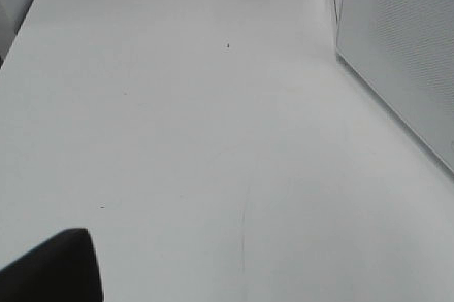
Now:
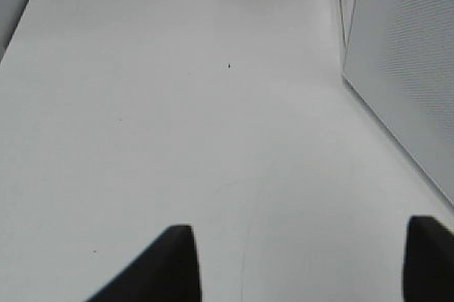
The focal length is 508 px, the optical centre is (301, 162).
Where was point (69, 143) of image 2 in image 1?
[76, 115]
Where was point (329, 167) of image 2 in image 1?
[324, 133]
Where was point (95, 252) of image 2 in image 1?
[102, 209]
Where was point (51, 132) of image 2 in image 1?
[59, 105]
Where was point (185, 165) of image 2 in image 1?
[186, 133]
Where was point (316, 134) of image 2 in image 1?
[311, 105]
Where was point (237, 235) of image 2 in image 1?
[237, 194]
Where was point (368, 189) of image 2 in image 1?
[362, 152]
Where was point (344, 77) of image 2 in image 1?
[337, 53]
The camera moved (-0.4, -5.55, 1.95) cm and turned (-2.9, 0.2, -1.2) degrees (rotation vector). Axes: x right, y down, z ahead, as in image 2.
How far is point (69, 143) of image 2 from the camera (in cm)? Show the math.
Match in image 1: (76, 115)
Lens distortion: small
With the camera's turn undone = (76, 115) rotated by (2.9, -0.2, 1.2) degrees = (74, 84)
Parallax in y = 84 − 143 = -59 px
Pixels from centre = 84 − 162 = -78 px
Depth = (focal length × move down − pixels from centre × move ahead) ÷ parallax = (508 × (-5.55) − (-78) × 1.95) ÷ (-59) = (-2819.4 − (-152.1)) ÷ (-59) = -2667.3 ÷ (-59) = 45.2 cm
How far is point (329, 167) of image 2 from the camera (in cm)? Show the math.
Match in image 1: (324, 133)
Lens distortion: small
With the camera's turn undone = (324, 133) rotated by (2.9, -0.2, 1.2) degrees = (323, 108)
Parallax in y = 108 − 167 = -59 px
Pixels from centre = 108 − 162 = -54 px
Depth = (focal length × move down − pixels from centre × move ahead) ÷ parallax = (508 × (-5.55) − (-54) × 1.95) ÷ (-59) = (-2819.4 − (-105.3)) ÷ (-59) = -2714.1 ÷ (-59) = 46.0 cm
